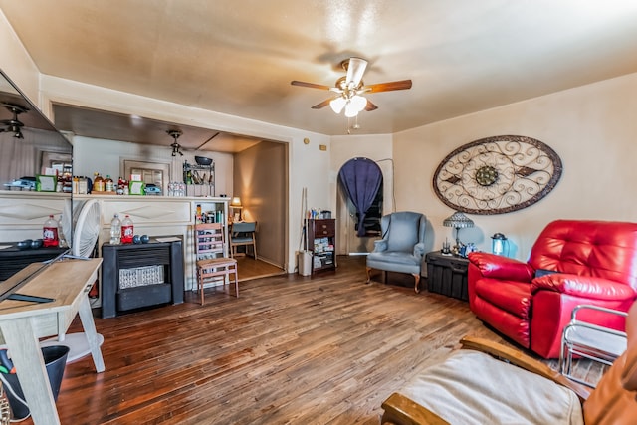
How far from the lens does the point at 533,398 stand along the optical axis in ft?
3.24

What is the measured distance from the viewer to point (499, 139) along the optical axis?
3.40 metres

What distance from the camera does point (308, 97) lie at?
313 centimetres

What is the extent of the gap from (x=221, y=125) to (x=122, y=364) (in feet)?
9.73

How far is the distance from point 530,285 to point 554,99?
7.10ft

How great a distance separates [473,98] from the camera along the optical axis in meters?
3.15

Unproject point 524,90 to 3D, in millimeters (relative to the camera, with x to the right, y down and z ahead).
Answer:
(2283, -1360, 2910)

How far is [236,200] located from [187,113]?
305 centimetres

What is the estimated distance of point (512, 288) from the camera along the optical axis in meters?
2.34

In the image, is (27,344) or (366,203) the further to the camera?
(366,203)

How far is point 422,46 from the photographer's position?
2.11 metres

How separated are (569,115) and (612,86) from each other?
0.38m

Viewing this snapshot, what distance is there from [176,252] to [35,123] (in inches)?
79.9

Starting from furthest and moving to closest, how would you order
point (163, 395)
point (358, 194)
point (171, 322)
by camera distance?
point (358, 194) → point (171, 322) → point (163, 395)

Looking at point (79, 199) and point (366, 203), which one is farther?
point (366, 203)

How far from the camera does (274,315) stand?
283 cm

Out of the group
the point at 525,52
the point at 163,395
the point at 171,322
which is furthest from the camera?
the point at 171,322

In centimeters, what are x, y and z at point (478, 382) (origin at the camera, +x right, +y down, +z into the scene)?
(65, 69, 106)

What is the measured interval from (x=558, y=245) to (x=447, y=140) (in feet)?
6.64

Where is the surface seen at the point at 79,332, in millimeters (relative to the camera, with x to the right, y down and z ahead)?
(-2170, 1092, 2375)

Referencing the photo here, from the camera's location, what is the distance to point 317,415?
4.91 feet

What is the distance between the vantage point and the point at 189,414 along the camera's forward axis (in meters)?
1.50
